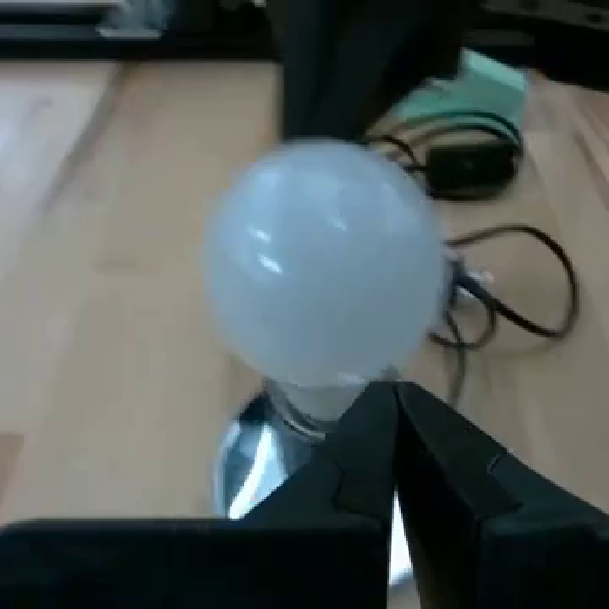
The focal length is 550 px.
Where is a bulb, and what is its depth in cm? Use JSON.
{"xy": [325, 244], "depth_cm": 11.9}
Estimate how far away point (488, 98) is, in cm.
39.2
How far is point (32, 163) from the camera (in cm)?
36.6
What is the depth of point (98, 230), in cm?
32.5
